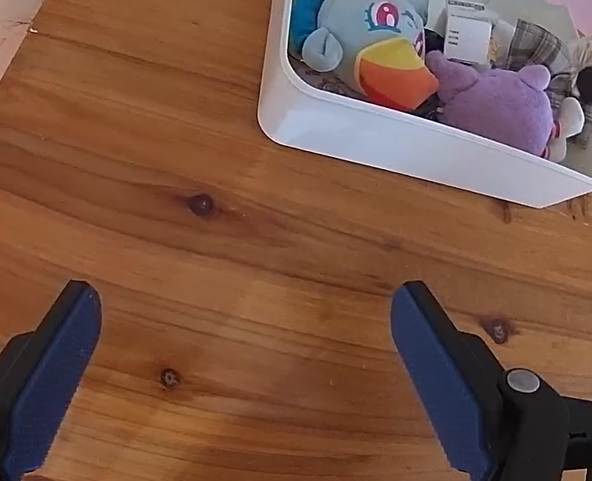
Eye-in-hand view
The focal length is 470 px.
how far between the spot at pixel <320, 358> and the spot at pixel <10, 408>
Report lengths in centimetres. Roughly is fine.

24 centimetres

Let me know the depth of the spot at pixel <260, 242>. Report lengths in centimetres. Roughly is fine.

29 centimetres

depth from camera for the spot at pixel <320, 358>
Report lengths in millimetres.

294 millimetres

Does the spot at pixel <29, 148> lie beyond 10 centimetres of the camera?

yes

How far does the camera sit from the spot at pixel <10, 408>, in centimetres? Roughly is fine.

7 centimetres

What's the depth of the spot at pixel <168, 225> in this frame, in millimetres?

274 millimetres

